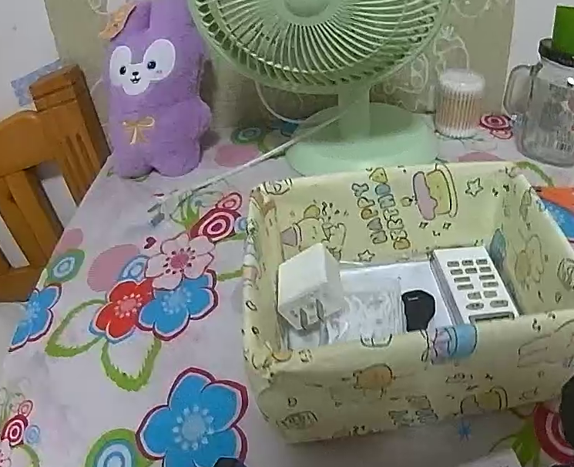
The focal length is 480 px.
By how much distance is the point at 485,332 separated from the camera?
0.694 feet

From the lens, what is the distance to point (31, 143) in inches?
24.34

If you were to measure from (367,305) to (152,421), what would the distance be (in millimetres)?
178

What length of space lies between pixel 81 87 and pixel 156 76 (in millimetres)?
152

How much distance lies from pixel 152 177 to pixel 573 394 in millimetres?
547

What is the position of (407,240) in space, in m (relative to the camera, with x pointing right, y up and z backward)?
(0.092, -0.004, -0.359)

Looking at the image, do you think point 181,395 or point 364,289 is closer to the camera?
point 181,395

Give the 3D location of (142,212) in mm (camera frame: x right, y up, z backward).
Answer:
(-163, 29, -519)

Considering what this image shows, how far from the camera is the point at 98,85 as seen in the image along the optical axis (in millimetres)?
608

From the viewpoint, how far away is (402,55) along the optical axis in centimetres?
38.2

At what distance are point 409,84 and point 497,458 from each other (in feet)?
1.628

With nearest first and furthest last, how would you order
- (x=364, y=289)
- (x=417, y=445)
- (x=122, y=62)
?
1. (x=417, y=445)
2. (x=364, y=289)
3. (x=122, y=62)

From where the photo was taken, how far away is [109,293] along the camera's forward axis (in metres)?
0.426

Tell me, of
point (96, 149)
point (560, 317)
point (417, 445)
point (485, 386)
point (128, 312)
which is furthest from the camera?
point (96, 149)

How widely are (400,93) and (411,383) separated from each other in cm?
46.8

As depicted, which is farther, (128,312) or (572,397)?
(128,312)

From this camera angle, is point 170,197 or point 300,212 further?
point 170,197

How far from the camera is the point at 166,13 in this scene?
1.681 feet

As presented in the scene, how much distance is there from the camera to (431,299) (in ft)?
1.116

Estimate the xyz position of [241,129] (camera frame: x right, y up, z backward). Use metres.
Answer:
(-0.065, 0.142, -0.633)

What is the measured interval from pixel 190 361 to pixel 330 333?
0.368 ft

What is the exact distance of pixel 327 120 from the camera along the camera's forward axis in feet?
1.822

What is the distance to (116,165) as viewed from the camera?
0.577 metres
